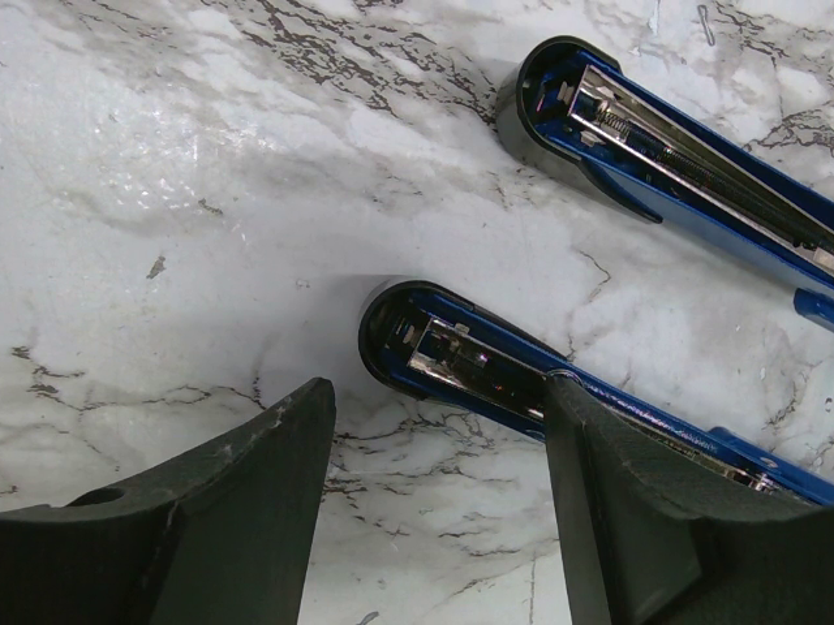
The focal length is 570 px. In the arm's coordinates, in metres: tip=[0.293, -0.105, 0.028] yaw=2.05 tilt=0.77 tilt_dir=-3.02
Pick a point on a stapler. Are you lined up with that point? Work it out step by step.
Stapler: pixel (587, 126)
Going straight down, the gripper lands at: (440, 390)
Error right in the image ≈ 0.034 m
Error up in the image ≈ 0.066 m
Image right, in the arm's axes = (cos(yaw), sin(yaw)) = (cos(2.05), sin(2.05)) = (-0.461, 0.887)
Image up, in the arm's axes = (-sin(yaw), cos(yaw)) = (-0.887, -0.461)
Move = error right * image right + error up * image up = 0.034 * (-0.461, 0.887) + 0.066 * (-0.887, -0.461) = (-0.074, 0.000) m
New position = tip + move = (0.293, -0.105) + (-0.074, 0.000) = (0.219, -0.105) m
Length of the move = sqrt((-0.074)^2 + 0.000^2) = 0.074 m
Lined up (within 0.02 m)? 0.074 >= 0.02, so no
